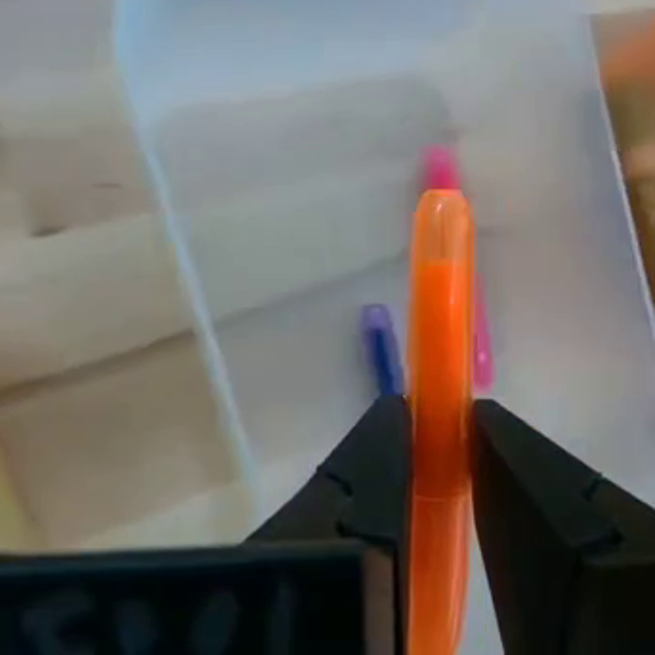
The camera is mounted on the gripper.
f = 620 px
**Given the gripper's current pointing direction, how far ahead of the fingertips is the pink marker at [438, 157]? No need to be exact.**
14 cm

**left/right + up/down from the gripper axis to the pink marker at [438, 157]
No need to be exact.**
1 cm right, 3 cm up

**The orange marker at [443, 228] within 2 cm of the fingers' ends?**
no

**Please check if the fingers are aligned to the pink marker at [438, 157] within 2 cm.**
no

